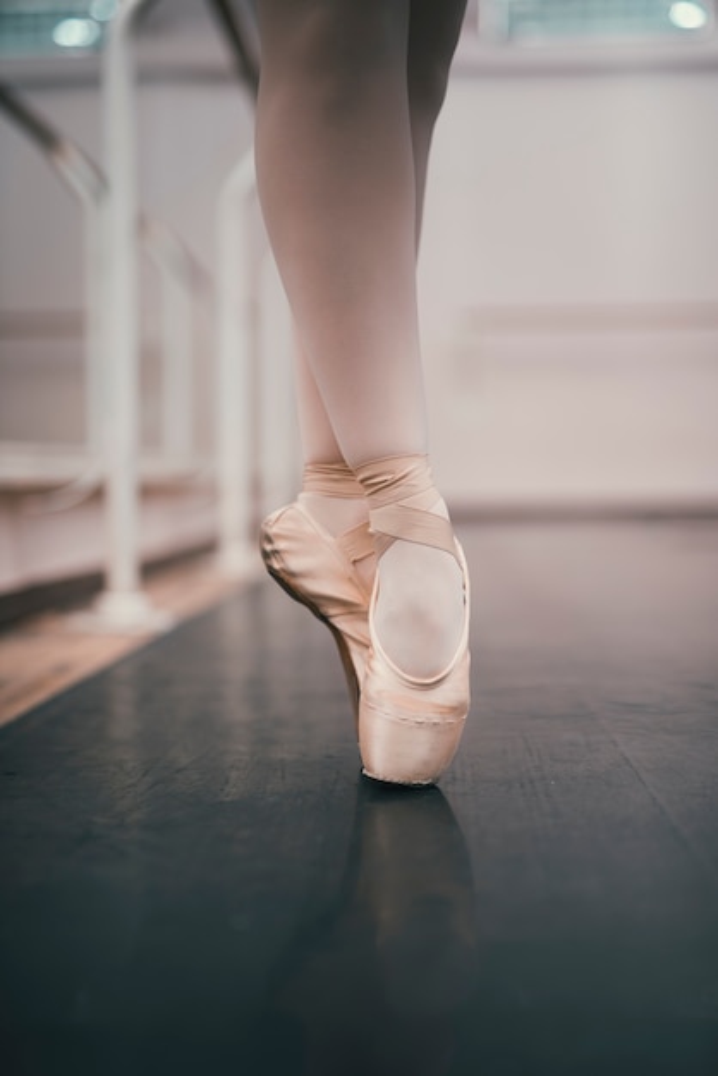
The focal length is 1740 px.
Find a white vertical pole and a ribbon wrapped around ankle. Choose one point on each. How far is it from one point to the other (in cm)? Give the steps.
White vertical pole: at (234, 366), depth ≈ 361.5 cm
Ribbon wrapped around ankle: at (404, 502), depth ≈ 127.9 cm
Difference across the image ≈ 44.1 cm
Depth difference = 361.5 − 127.9 = 233.6 cm
Total distance = √(difference across the image² + depth difference²) = √(44.1² + 233.6²) = 237.7 cm
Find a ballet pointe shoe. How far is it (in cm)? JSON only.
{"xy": [390, 693], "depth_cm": 126.2}
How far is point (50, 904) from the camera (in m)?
1.050
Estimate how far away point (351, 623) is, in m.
1.358
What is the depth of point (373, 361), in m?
1.258
